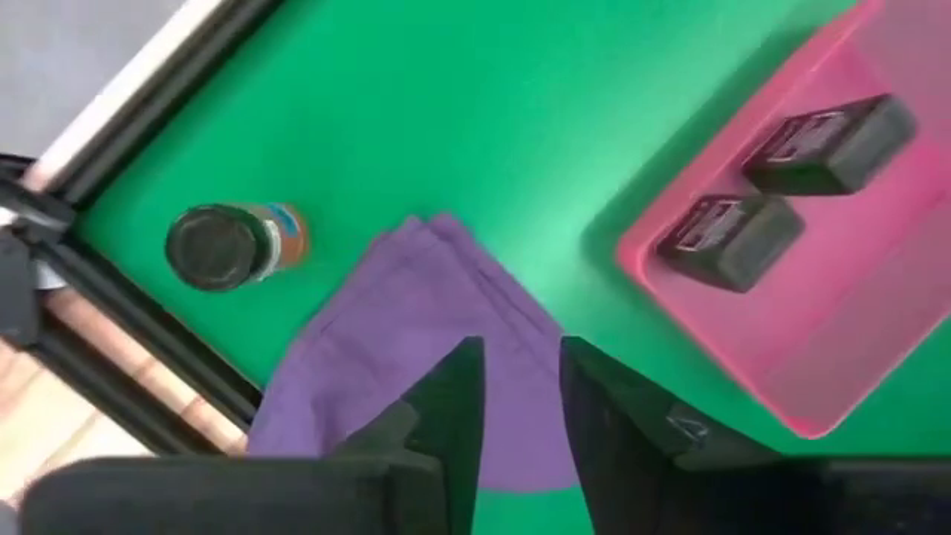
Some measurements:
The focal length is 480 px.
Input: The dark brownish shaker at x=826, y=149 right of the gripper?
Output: Yep
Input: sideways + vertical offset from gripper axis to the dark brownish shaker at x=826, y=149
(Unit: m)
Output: It's 0.195 m to the right and 0.027 m up.
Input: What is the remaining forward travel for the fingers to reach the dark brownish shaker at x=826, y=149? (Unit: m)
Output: Still 0.195 m.
